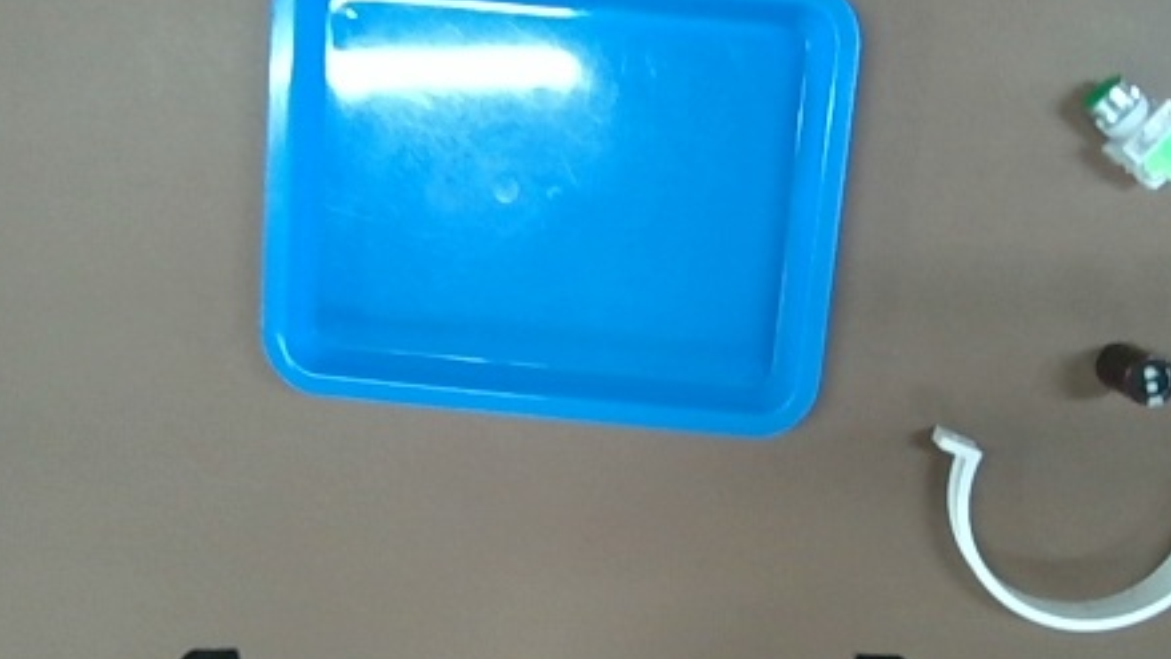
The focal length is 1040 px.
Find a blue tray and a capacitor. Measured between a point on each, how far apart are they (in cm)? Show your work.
Blue tray: pixel (558, 172), depth ≈ 62.1 cm
Capacitor: pixel (1126, 366), depth ≈ 58.7 cm
Offset in the image plane ≈ 34.5 cm
Depth offset = 62.1 - 58.7 = 3.4 cm
Distance = √(offset in the image plane² + depth offset²) = √(34.5² + 3.4²) = 34.7 cm
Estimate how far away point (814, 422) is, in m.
0.641
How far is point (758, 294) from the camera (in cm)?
62.8
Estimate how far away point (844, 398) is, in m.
0.637
